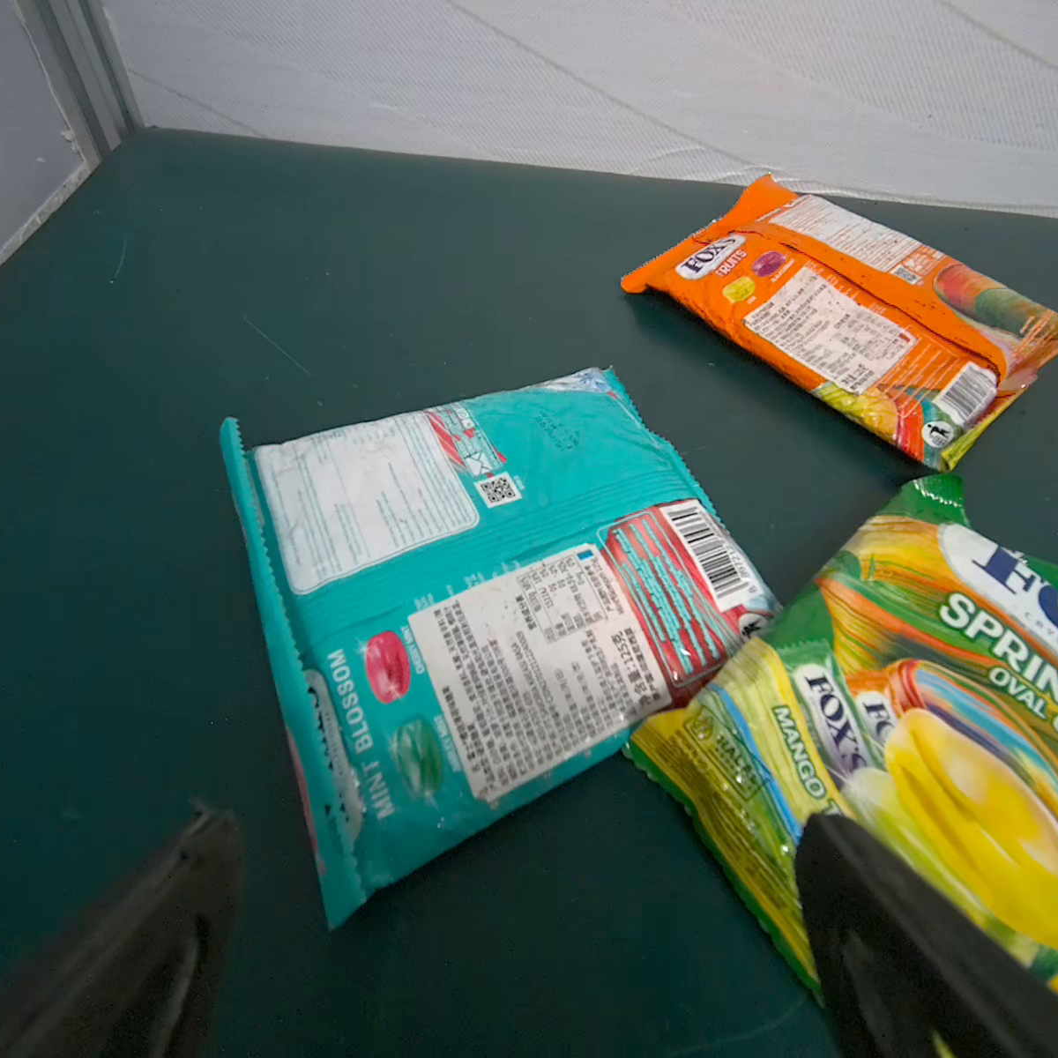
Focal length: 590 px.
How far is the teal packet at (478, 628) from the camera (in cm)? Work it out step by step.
Real size ~ 14.1 cm
Edge pixels: (273, 674), (754, 567)
Size in the image = sqrt((754 - 273)**2 + (674 - 567)**2) = 493 px
Depth = focal length * real size / size in the image = 590 * 14.1 / 493 = 16.9 cm
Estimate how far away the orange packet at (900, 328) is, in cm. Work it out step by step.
Real size ~ 16.4 cm
Edge pixels: (714, 221), (1017, 396)
Size in the image = sqrt((1017 - 714)**2 + (396 - 221)**2) = 350 px
Depth = focal length * real size / size in the image = 590 * 16.4 / 350 = 27.6 cm
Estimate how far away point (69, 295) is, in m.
0.267
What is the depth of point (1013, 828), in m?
0.140
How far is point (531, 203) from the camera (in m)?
0.343
